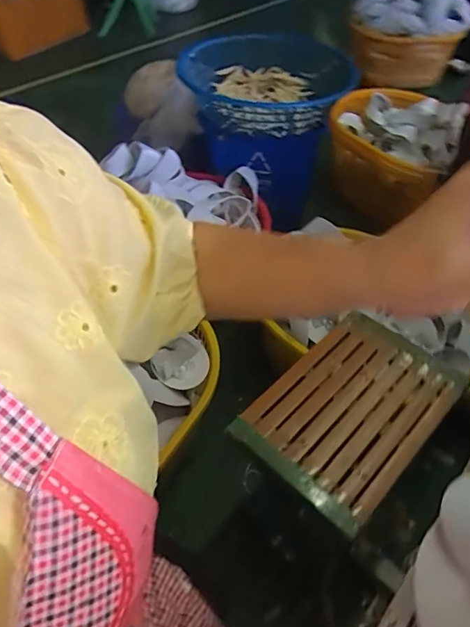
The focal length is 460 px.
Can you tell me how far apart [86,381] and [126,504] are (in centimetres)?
6.7

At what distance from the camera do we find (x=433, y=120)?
4.781ft

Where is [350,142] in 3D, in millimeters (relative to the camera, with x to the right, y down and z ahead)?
(379, -561, 1495)

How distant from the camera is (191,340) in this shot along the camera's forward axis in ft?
3.337

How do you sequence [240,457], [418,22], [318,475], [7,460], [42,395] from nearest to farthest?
[7,460] < [42,395] < [318,475] < [240,457] < [418,22]

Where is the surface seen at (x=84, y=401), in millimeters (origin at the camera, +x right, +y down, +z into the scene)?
(-78, 46, 238)

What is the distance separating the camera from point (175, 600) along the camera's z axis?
1.413 feet

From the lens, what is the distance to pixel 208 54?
1.460 metres

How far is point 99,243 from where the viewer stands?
0.847ft

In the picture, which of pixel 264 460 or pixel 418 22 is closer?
pixel 264 460

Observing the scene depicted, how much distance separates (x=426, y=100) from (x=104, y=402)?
163.1cm

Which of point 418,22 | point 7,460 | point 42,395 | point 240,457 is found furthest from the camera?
point 418,22

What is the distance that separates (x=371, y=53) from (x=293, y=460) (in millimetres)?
2087

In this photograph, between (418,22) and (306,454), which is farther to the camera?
(418,22)

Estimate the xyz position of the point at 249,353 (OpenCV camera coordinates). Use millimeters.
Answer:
(41, 108, 1238)

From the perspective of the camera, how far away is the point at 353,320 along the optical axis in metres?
0.825

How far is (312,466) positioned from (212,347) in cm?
42.9

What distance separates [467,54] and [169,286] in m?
2.378

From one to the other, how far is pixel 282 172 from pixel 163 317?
48.44 inches

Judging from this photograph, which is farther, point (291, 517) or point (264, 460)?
point (291, 517)

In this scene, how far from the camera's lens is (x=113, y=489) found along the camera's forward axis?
0.770ft

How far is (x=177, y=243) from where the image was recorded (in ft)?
1.057

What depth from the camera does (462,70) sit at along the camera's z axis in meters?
2.168
